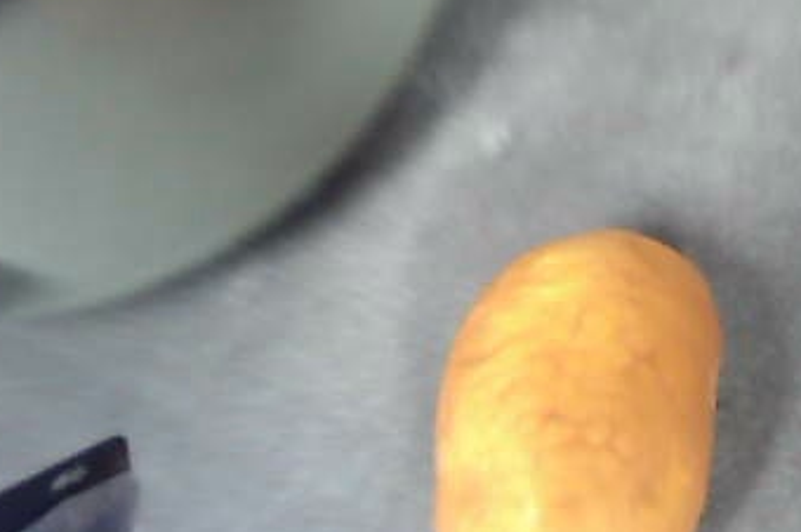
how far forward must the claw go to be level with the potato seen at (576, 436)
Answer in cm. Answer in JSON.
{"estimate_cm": 5.7}
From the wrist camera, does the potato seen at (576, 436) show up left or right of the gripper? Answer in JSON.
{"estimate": "right"}
